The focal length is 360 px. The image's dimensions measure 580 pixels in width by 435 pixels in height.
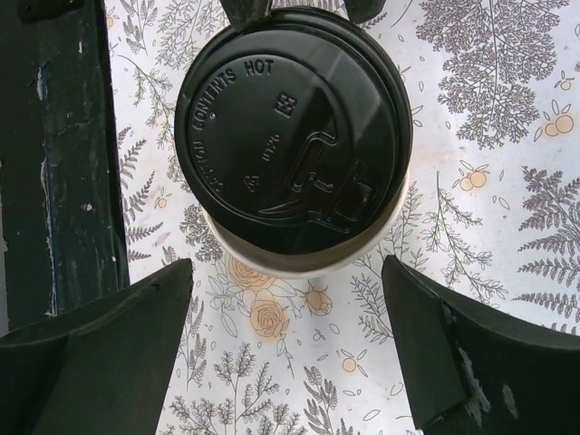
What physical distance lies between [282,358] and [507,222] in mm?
176

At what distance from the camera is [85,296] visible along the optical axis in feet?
0.99

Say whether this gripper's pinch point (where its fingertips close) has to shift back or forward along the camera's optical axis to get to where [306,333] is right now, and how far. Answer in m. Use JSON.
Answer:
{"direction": "forward", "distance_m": 0.101}

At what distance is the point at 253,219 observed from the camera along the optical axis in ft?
0.44

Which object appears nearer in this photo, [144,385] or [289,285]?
[144,385]

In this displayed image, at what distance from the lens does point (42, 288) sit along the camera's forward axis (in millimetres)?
312

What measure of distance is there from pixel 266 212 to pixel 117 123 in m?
0.24

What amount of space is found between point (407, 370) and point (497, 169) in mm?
164

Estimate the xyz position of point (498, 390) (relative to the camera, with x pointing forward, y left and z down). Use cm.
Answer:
(6.8, -4.0, 3.3)

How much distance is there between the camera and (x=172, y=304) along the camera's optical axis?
127mm

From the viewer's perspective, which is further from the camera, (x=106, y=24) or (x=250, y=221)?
(x=106, y=24)

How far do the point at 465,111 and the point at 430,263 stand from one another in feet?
0.34

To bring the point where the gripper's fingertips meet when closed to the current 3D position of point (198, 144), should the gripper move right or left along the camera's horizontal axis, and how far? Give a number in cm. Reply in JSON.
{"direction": "left", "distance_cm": 3.1}

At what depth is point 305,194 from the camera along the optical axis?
12.4cm

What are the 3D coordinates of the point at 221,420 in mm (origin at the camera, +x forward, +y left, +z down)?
(262, 51, 147)

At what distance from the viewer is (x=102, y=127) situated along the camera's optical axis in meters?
0.31

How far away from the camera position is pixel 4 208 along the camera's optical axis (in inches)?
12.97

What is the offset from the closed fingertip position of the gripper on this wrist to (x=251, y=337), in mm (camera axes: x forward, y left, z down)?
(111, 27, 66)

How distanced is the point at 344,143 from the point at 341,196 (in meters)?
0.02

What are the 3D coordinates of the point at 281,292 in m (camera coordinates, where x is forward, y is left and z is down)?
(0.257, 0.006, 0.051)

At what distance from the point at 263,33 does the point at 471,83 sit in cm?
18.4

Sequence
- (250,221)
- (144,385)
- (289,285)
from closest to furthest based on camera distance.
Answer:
(144,385) → (250,221) → (289,285)

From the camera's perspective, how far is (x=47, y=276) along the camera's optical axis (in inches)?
12.26

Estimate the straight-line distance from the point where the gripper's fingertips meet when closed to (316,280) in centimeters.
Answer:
10.7

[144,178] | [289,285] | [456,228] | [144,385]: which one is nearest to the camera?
[144,385]

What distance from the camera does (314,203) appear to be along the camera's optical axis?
4.90 inches

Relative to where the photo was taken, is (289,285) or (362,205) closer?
(362,205)
